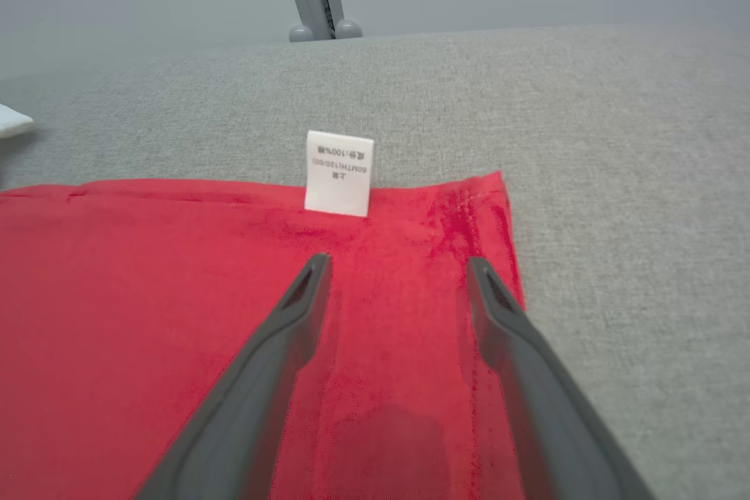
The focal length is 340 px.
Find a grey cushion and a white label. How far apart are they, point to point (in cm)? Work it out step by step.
Grey cushion: pixel (662, 136), depth ≈ 16.3 cm
White label: pixel (337, 153), depth ≈ 12.7 cm
Offset across the image ≈ 15.3 cm
Depth offset = 16.3 - 12.7 = 3.6 cm
Straight-line distance = √(offset across the image² + depth offset²) = √(15.3² + 3.6²) = 15.7 cm
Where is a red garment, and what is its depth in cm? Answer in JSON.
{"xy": [128, 273], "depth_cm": 13.4}
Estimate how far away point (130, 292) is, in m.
0.130
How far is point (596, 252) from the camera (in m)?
0.130
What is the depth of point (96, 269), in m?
0.136
